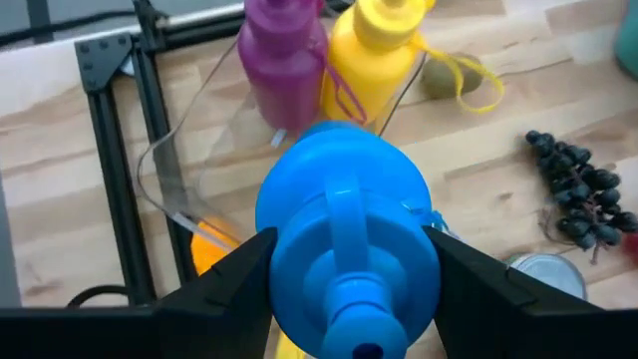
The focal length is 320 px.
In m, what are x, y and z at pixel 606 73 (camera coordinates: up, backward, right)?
(0.144, -0.421, 0.376)

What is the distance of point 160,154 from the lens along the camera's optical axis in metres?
0.366

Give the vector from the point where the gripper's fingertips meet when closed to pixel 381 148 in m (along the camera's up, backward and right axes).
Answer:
(0.031, -0.003, 0.011)

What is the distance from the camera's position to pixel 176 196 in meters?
0.367

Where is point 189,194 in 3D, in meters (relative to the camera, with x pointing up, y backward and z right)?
(-0.014, -0.369, -0.151)

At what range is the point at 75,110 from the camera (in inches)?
14.71

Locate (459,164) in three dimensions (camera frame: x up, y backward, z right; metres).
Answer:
(0.022, -0.393, 0.167)

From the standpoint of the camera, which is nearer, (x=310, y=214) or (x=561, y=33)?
(x=310, y=214)

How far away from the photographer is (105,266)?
0.354 m

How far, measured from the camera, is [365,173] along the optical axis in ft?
0.357

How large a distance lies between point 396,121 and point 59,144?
0.396 meters

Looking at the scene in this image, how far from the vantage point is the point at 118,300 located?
349 millimetres

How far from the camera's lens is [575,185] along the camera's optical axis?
36.9 cm

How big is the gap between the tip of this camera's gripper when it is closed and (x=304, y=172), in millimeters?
28

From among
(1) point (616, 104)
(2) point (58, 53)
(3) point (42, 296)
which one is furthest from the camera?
(1) point (616, 104)

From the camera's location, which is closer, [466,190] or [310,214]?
[310,214]

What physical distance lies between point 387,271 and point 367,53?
0.677 feet

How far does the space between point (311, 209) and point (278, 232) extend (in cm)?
2.1

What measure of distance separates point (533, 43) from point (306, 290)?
489 mm

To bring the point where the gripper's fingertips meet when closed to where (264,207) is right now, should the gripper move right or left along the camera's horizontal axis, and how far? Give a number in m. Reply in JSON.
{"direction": "left", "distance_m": 0.030}

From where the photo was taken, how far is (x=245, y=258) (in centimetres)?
8.0

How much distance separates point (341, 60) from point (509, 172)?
0.270 meters

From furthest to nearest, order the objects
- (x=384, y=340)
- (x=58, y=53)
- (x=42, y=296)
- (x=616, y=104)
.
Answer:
(x=616, y=104) → (x=58, y=53) → (x=42, y=296) → (x=384, y=340)

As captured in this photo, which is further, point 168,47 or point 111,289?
point 168,47

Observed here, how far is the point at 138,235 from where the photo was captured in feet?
1.145

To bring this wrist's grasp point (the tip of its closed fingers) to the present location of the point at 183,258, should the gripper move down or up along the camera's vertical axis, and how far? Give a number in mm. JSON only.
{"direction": "down", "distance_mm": 62}

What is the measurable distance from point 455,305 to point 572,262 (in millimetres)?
411
